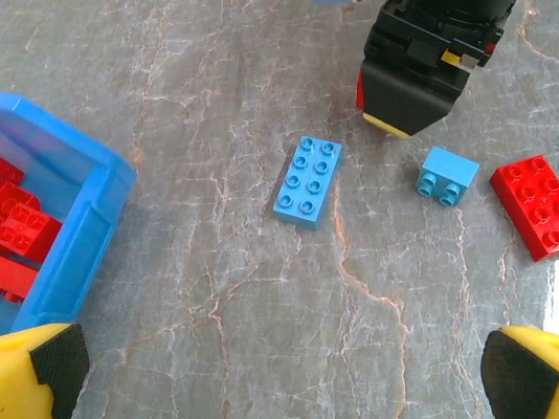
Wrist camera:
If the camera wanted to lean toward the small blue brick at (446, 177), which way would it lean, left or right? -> right
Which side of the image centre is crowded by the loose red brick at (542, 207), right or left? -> right
